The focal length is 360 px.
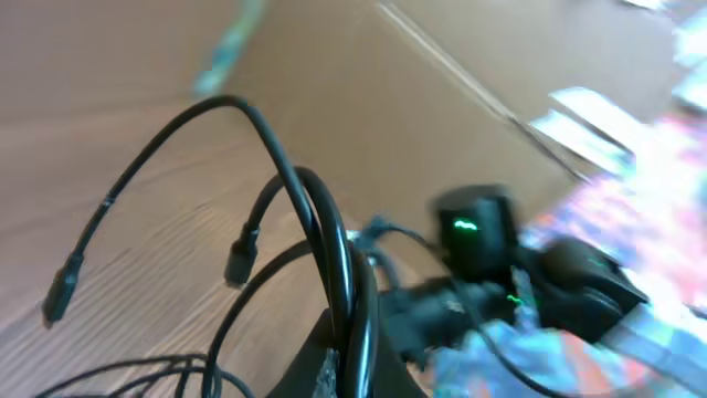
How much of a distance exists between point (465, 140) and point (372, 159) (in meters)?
0.221

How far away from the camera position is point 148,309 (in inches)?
17.42

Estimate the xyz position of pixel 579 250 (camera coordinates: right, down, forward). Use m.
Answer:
(0.197, 0.044, 0.311)

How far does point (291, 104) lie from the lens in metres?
0.886

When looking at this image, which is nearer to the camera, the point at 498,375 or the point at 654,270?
the point at 654,270

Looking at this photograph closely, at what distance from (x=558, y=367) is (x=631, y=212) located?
0.466 m

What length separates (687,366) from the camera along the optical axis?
0.284m

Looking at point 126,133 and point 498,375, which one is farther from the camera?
point 498,375

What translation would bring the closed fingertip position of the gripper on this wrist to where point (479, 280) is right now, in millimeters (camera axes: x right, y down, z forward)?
(110, 37, 217)

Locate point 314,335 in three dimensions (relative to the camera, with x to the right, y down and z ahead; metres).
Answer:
(-0.009, 0.029, 0.076)

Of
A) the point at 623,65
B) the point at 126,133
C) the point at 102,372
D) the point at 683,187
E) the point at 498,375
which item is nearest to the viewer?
the point at 102,372

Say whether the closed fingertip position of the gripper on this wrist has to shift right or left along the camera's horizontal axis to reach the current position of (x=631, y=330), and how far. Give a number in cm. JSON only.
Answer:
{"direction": "right", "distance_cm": 22.1}

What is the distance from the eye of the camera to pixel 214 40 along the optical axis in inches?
31.23

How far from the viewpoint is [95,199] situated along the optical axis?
19.74 inches

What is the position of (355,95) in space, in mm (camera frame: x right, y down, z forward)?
(1, -242, 839)

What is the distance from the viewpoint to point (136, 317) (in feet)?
1.400

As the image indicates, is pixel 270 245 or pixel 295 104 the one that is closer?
pixel 270 245

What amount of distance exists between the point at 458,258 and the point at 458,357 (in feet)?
2.827

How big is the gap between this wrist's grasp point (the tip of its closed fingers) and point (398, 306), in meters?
0.204

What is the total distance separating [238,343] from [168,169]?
0.339 m

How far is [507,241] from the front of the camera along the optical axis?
0.305 metres

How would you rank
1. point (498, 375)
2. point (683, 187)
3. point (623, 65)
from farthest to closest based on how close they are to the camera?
point (498, 375)
point (683, 187)
point (623, 65)

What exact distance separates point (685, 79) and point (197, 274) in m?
0.935

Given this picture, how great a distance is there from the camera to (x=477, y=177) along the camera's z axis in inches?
32.81

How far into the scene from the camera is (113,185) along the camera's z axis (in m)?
0.539

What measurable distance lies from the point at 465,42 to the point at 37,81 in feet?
2.425

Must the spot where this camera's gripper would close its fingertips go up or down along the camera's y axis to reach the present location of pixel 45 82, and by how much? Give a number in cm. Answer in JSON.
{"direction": "up", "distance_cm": 20.3}
